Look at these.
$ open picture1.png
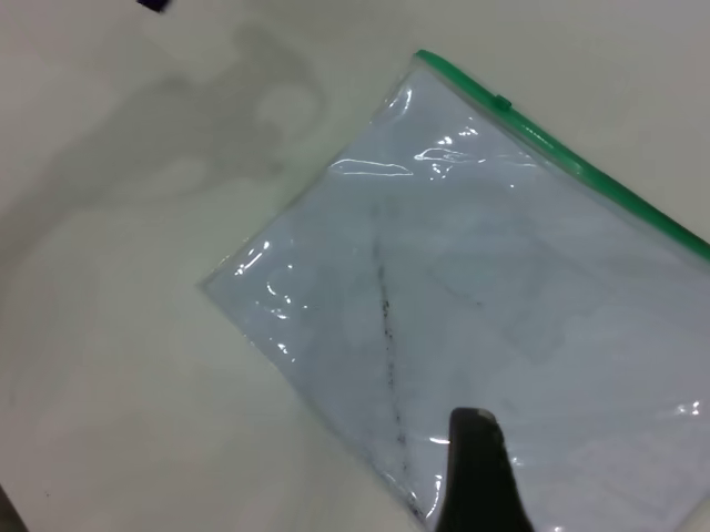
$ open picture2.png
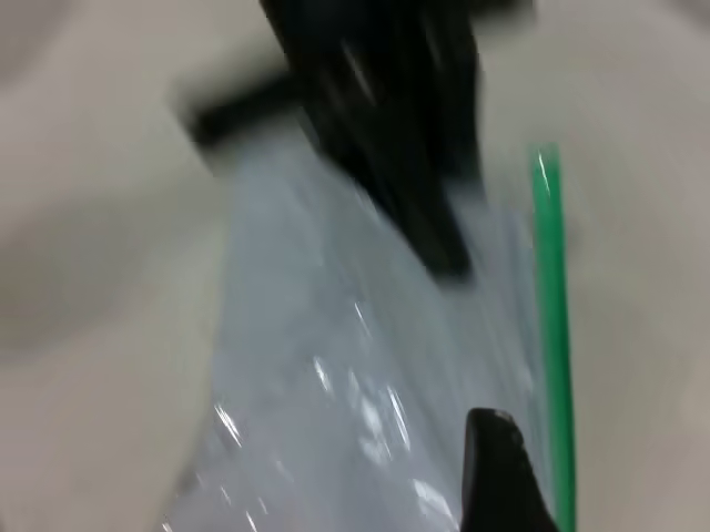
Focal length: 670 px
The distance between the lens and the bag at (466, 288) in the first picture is 411 millimetres.
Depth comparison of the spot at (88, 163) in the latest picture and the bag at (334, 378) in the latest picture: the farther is the spot at (88, 163) in the latest picture.
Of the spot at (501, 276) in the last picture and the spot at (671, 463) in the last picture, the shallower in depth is the spot at (671, 463) in the last picture.
